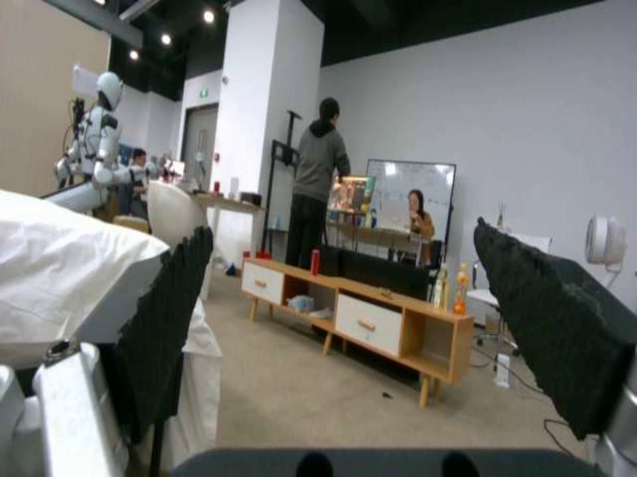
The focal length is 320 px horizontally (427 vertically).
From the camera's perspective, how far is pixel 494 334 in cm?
319.5

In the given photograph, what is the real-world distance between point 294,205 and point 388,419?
1902 mm

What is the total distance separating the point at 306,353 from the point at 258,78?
3291 millimetres

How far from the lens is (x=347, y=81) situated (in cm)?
548.6

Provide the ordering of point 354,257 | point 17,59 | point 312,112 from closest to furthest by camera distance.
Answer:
point 354,257 → point 17,59 → point 312,112

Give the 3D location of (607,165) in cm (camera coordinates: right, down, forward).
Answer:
(303.8, -55.2, 336.9)

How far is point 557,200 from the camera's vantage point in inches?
141.91

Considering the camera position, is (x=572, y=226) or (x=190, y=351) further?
(x=572, y=226)

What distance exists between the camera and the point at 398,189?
471.3cm

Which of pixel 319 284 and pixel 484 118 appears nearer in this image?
pixel 319 284

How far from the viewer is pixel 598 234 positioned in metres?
2.221

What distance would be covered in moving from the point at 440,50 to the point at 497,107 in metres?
1.064

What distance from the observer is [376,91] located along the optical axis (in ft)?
16.879

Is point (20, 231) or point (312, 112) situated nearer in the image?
point (20, 231)

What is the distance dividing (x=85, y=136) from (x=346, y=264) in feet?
6.507

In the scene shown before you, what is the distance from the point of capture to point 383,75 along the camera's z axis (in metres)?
5.093

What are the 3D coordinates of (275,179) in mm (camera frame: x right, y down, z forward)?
(-596, -582, 4467)

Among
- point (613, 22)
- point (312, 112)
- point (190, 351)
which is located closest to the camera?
point (190, 351)

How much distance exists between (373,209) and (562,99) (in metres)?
2.436

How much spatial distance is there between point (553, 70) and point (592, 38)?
394mm

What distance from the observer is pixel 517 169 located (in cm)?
389.3

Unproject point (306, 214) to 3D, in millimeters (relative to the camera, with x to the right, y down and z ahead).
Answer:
(-117, -151, 3018)

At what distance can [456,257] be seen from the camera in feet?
14.036
